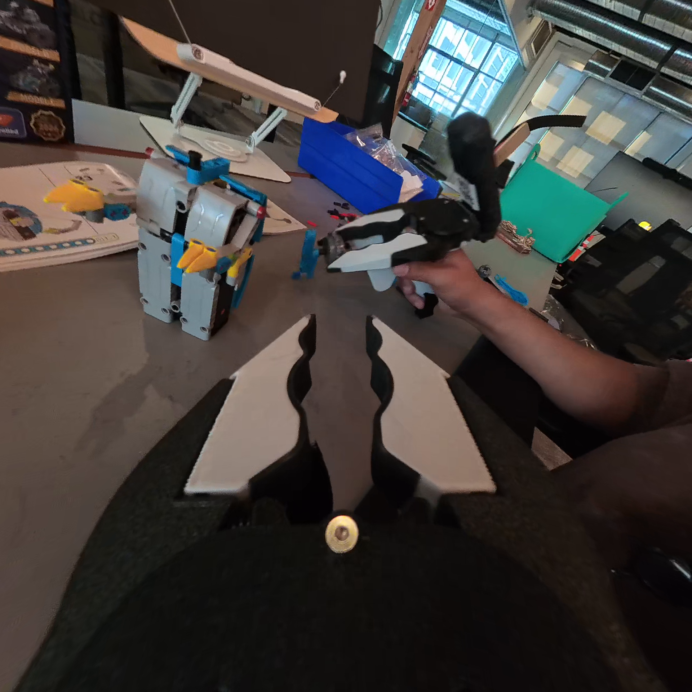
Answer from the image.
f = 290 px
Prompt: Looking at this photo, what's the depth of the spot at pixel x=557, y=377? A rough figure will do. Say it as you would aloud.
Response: Thirty-seven centimetres.

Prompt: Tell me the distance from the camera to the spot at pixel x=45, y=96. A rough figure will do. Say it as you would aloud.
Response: Thirty-one centimetres.

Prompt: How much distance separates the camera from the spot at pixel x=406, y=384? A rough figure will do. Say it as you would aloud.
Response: Nine centimetres.

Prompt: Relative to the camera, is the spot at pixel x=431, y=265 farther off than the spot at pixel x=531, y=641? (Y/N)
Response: Y.

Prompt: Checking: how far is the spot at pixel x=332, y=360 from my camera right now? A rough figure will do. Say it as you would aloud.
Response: Twenty-eight centimetres.

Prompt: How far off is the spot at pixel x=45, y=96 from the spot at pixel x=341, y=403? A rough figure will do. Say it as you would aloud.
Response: Forty-five centimetres.

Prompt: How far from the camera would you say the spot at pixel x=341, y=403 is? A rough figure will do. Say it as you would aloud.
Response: Twenty-five centimetres.

